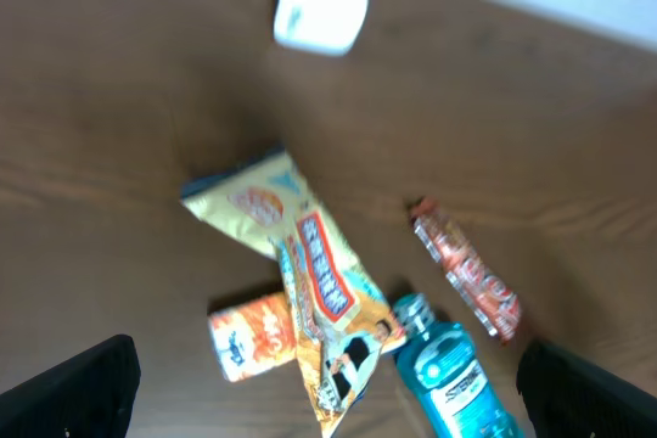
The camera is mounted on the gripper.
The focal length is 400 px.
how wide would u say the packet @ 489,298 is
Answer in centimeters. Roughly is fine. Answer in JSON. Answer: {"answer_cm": 4}
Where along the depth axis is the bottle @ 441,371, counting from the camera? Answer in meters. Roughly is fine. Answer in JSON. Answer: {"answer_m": 0.34}
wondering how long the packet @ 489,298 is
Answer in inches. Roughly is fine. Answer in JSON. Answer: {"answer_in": 6}
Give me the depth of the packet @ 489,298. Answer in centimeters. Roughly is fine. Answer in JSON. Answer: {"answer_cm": 40}
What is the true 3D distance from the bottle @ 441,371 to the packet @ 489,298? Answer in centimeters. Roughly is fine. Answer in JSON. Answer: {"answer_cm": 10}
